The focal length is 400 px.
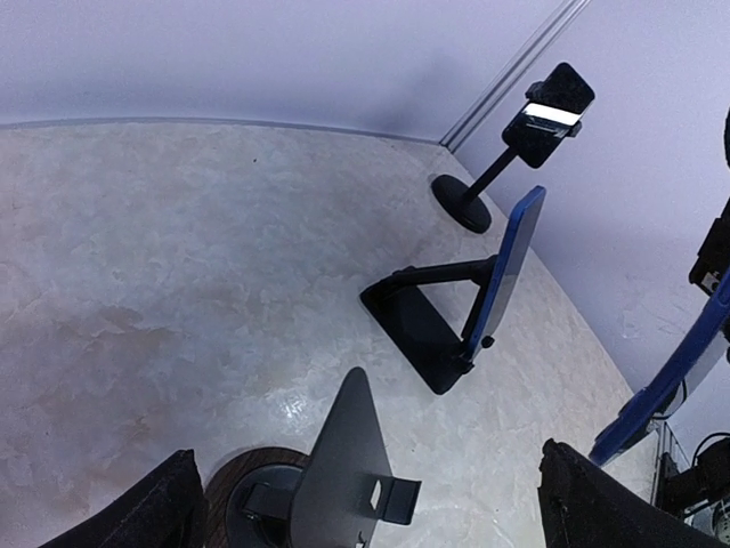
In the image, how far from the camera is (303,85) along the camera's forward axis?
46.5 centimetres

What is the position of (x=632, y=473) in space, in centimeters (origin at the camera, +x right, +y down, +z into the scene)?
(38.1, 28.4, 44.1)

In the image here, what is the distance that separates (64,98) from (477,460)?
495mm

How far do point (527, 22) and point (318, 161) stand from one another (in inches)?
19.66

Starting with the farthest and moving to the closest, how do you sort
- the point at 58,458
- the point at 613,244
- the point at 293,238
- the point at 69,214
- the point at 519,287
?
the point at 613,244 > the point at 519,287 > the point at 293,238 > the point at 69,214 > the point at 58,458

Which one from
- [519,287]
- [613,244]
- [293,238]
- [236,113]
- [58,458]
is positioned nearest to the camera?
[58,458]

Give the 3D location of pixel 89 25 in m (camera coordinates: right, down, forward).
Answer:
(-0.234, -0.211, 0.238)

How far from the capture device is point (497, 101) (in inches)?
29.36

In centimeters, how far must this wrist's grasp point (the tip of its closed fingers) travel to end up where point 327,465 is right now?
2.1

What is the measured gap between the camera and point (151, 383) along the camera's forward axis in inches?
8.08

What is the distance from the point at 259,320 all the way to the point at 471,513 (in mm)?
220

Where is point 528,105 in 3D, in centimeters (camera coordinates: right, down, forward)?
(21.0, -21.9, 46.2)

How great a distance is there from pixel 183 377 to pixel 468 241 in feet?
1.408

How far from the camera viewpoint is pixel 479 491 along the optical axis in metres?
0.287

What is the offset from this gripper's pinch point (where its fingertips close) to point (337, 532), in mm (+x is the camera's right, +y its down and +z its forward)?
(-12, 40, 28)

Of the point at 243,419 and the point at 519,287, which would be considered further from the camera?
the point at 519,287

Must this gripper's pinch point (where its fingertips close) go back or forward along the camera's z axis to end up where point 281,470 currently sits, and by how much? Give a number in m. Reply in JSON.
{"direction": "forward", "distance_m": 0.116}

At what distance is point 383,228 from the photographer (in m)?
0.445

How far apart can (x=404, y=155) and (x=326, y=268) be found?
329 millimetres

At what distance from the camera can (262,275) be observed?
306 mm

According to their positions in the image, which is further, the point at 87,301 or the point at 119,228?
the point at 119,228

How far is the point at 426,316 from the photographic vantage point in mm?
379

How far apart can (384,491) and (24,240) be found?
266mm

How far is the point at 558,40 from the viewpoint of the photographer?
2.097 ft

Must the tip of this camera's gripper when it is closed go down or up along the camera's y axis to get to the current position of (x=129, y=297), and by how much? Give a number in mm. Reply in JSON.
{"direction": "up", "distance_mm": 36}

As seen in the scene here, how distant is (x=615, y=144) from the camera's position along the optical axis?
621mm
